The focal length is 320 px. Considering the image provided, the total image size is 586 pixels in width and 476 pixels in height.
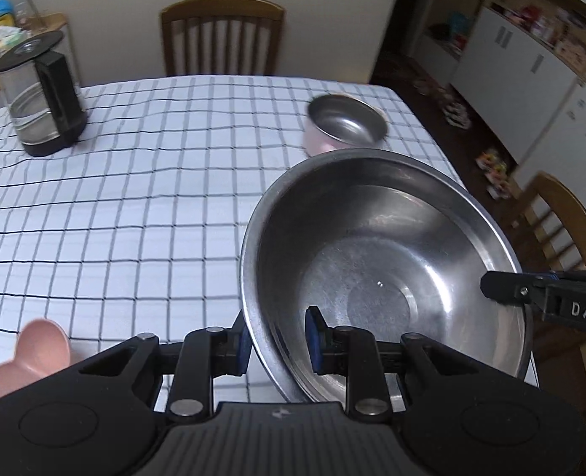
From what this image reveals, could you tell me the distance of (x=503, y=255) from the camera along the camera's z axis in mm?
178

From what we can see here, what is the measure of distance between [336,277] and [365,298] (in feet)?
0.073

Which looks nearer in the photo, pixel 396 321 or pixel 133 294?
pixel 396 321

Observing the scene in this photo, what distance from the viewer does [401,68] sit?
2.527 meters

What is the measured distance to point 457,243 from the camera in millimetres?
198

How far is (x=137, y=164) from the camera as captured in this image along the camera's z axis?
405 millimetres

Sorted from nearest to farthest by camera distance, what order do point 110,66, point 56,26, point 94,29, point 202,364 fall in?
point 202,364 → point 56,26 → point 94,29 → point 110,66

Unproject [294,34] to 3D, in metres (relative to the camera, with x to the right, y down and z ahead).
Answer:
(0.015, -0.806, 1.062)

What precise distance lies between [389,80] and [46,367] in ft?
9.020

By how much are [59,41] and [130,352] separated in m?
0.475

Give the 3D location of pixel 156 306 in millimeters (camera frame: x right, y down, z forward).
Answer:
(-142, 71, 303)

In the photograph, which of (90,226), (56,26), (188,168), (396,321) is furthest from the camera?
(56,26)

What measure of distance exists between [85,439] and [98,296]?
12.08 inches

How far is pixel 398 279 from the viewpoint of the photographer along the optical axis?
0.197 m

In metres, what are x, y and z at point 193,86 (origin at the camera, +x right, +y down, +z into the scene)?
(-0.188, -0.291, 0.532)

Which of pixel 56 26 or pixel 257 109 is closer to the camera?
pixel 257 109

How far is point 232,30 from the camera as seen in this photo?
100.0cm

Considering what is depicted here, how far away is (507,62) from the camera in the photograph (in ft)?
5.066

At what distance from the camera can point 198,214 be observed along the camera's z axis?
0.375 m

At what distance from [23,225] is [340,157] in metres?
0.419

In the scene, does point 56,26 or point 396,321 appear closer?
point 396,321

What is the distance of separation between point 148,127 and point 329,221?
40.0 centimetres

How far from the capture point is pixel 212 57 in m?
1.068
